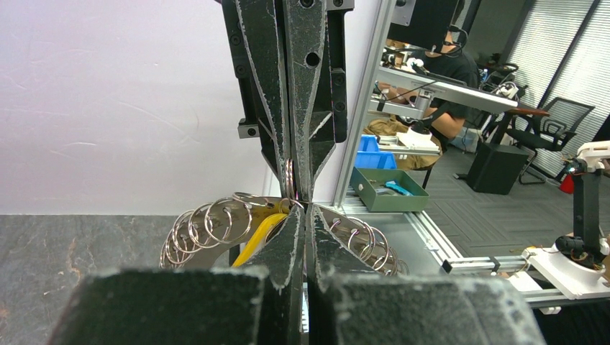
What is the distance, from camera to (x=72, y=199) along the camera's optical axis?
78.4cm

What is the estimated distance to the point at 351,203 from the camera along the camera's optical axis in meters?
0.984

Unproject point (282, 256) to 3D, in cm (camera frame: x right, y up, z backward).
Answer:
(-0.8, -2.3, -8.5)

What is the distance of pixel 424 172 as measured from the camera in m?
1.844

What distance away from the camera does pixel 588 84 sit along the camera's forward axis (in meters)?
3.286

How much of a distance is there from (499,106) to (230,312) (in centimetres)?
99.4

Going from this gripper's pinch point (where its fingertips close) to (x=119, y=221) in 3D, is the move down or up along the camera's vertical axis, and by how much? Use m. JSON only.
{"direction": "down", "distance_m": 0.101}

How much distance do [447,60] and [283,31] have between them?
1563mm

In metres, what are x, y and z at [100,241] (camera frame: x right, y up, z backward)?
(-0.471, -0.153, -0.691)

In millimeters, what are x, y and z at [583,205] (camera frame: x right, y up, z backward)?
(590, -69, -664)

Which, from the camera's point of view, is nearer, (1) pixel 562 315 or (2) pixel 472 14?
(1) pixel 562 315

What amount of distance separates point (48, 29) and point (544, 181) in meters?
4.319

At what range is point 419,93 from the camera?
912 mm

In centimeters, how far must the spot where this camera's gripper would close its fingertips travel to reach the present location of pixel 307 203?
0.6

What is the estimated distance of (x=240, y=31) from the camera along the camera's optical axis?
0.186 m

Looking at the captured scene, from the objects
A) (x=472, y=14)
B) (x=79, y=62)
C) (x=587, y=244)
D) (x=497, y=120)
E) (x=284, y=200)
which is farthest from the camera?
(x=472, y=14)

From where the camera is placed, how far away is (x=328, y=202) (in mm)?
962

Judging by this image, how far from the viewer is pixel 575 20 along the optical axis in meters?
3.421

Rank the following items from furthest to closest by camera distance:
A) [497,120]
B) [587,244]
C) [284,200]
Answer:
1. [497,120]
2. [587,244]
3. [284,200]

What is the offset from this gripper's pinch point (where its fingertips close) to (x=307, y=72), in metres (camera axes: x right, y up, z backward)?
(0.000, 0.074, -0.021)

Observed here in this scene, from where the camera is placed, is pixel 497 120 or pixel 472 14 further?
pixel 472 14

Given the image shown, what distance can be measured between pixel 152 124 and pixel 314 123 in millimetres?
673

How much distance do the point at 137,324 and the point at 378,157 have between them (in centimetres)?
109.6

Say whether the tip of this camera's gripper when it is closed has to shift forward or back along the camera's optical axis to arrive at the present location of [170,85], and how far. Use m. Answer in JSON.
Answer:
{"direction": "forward", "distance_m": 0.558}

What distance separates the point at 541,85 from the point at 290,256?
4730 millimetres

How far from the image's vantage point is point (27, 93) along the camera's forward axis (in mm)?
656

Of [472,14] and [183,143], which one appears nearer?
[183,143]
